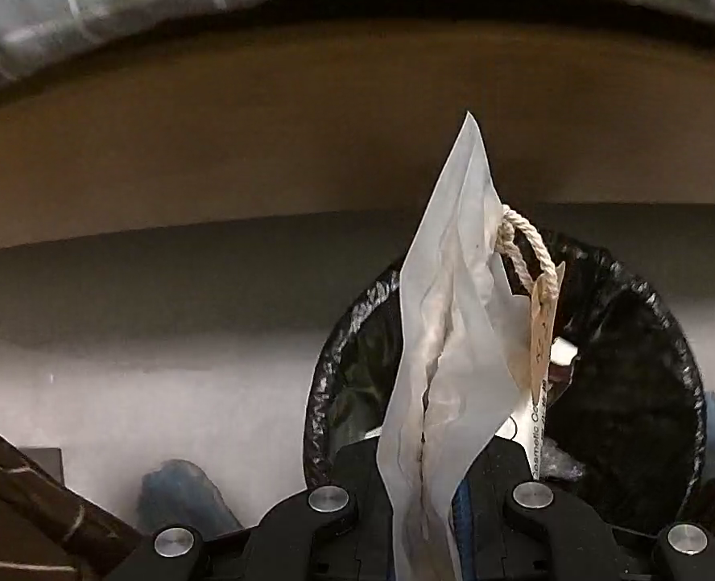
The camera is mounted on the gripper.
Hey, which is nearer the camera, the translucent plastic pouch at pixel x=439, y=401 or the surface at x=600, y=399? the translucent plastic pouch at pixel x=439, y=401
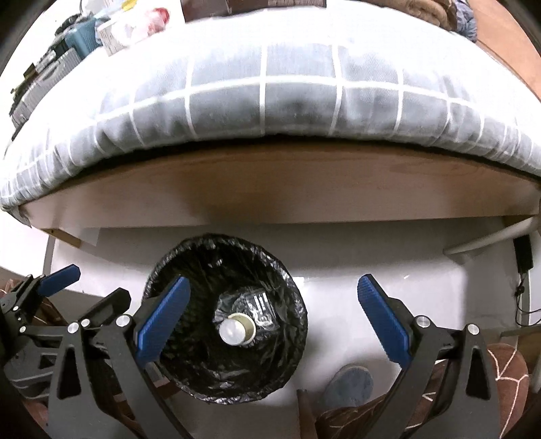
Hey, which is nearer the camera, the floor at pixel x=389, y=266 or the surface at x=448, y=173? the surface at x=448, y=173
